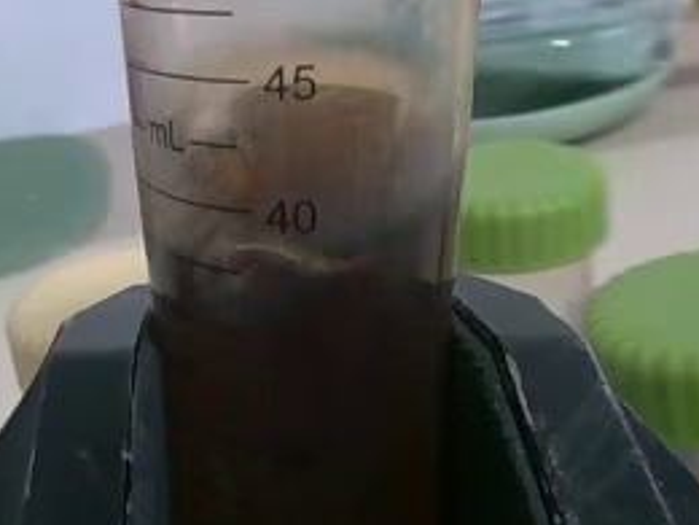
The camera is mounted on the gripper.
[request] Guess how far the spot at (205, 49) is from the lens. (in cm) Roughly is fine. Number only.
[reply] 7
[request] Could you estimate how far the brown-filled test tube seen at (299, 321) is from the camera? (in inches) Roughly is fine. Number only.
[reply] 3
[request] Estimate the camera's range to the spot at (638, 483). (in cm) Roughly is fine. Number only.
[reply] 7
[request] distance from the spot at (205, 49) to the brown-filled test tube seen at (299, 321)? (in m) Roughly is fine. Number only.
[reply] 0.02
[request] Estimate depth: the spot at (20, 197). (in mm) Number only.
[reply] 546
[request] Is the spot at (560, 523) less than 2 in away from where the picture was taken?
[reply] No.
